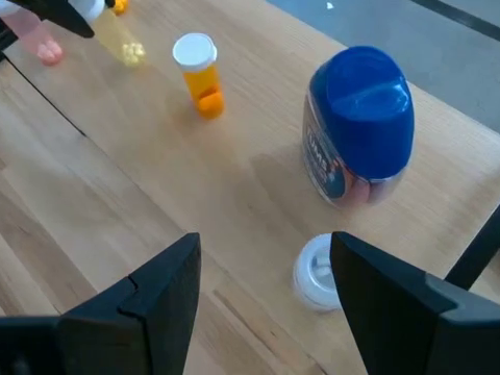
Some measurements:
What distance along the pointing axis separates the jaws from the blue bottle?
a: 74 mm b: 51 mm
b
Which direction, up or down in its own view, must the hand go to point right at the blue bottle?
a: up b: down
a
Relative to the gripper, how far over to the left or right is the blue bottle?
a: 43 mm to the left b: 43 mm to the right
b
